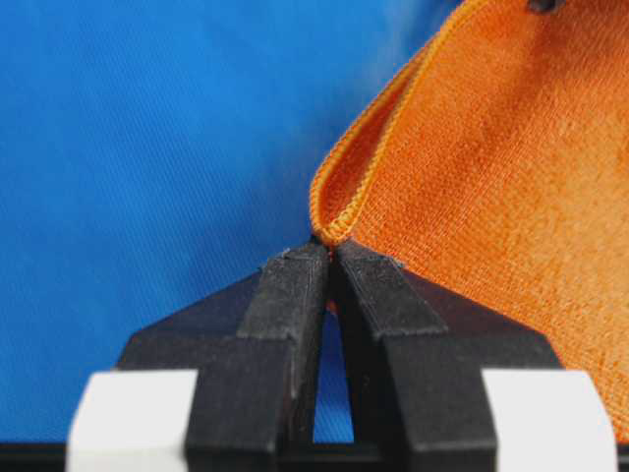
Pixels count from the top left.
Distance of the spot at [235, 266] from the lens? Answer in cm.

19.1

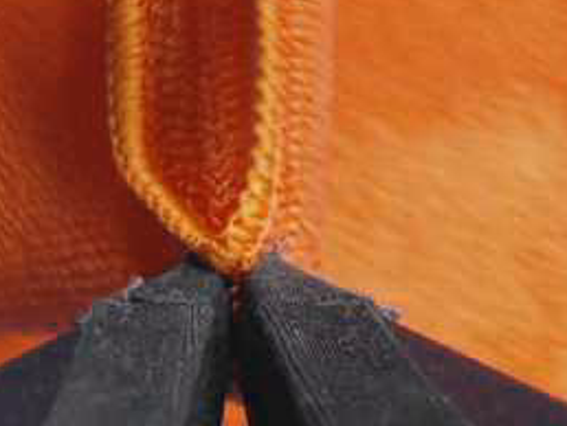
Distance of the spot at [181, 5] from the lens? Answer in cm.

17.2

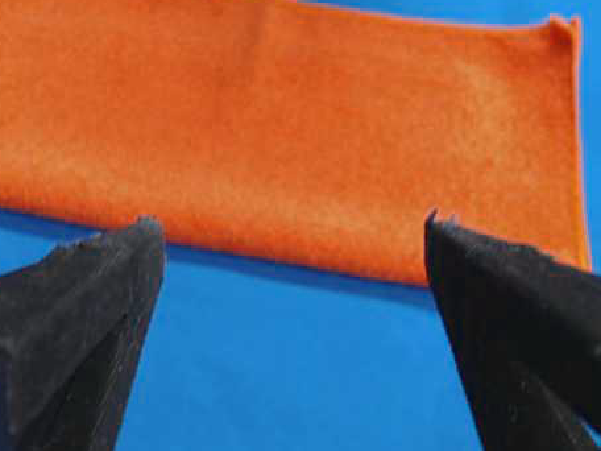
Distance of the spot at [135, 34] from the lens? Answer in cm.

39.1

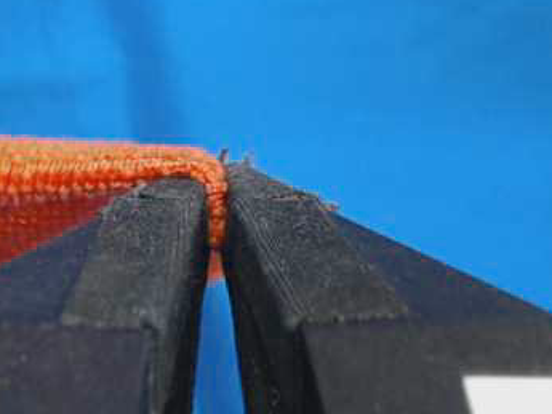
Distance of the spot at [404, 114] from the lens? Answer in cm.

33.0

